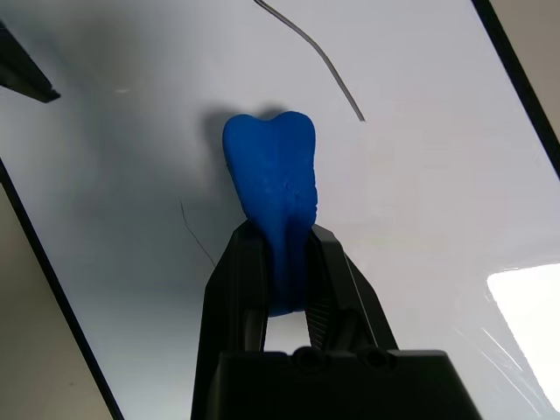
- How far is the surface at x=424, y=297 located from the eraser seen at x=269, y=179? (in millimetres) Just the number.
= 101
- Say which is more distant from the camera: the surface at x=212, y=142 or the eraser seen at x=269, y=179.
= surface at x=212, y=142
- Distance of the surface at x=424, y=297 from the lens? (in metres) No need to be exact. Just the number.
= 0.16
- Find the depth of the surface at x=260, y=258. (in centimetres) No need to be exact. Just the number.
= 10
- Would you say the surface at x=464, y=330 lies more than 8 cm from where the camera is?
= Yes.
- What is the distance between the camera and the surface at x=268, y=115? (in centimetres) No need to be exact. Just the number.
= 15
